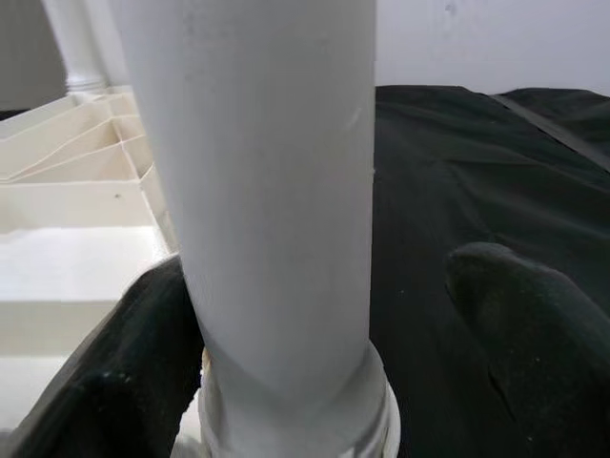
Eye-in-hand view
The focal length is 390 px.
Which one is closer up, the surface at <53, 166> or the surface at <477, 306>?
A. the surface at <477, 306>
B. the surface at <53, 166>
A.
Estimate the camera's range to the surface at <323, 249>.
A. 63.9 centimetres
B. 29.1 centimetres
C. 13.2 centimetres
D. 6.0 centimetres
D.
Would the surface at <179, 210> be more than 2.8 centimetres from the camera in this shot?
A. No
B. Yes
B.
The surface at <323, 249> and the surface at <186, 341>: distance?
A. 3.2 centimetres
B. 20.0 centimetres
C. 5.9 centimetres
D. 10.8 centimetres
A.
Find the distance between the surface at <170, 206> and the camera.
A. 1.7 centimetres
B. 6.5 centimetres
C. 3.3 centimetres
B.
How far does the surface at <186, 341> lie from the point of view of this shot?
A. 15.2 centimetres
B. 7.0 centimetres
B.
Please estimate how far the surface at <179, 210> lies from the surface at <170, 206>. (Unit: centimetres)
0.4 centimetres
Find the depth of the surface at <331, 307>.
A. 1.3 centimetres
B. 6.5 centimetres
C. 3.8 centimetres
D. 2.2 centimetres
B.
